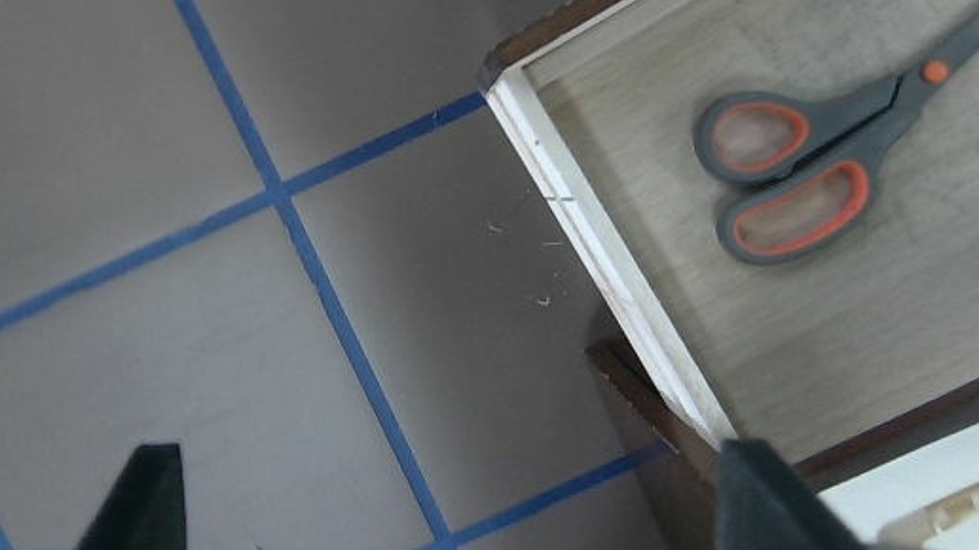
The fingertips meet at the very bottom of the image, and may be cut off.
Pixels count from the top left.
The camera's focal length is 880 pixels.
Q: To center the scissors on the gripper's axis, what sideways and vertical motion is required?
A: Right: 18.0 cm and up: 5.7 cm.
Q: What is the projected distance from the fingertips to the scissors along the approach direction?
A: 23.0 cm.
